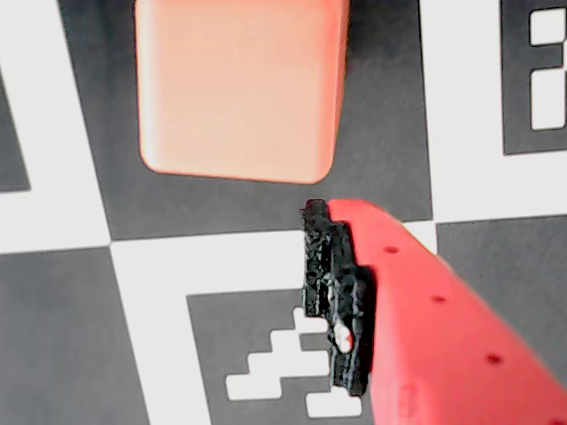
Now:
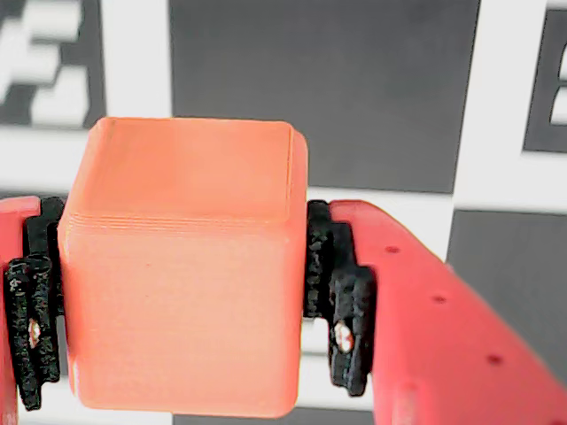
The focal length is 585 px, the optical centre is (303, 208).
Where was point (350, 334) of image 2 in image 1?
moved
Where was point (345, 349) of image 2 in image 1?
moved
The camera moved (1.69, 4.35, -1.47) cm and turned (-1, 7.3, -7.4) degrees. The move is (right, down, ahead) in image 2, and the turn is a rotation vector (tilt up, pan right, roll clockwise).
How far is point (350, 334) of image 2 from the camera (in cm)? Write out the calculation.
Match in image 1: it moved, so can't triangulate
Depth ≈ 9.7 cm
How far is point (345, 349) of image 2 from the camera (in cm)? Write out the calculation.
Match in image 1: it moved, so can't triangulate
Depth ≈ 9.8 cm
